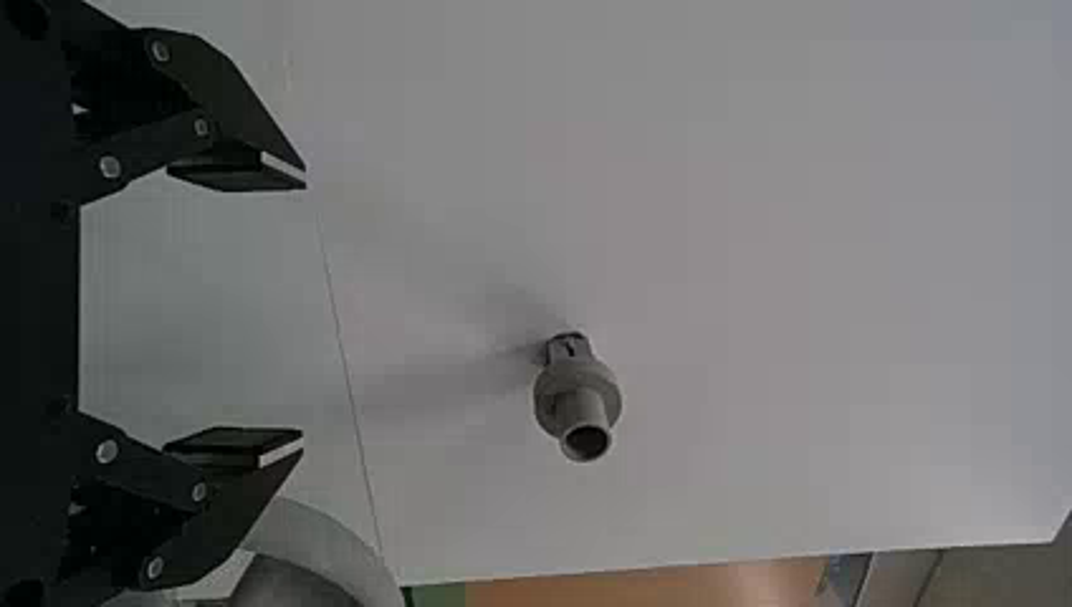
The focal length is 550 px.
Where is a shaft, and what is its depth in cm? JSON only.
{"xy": [582, 403], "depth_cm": 38.4}
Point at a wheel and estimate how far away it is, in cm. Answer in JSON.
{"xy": [329, 545], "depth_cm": 31.6}
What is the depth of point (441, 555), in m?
0.588
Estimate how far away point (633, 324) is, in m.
0.481
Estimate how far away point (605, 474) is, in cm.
55.4
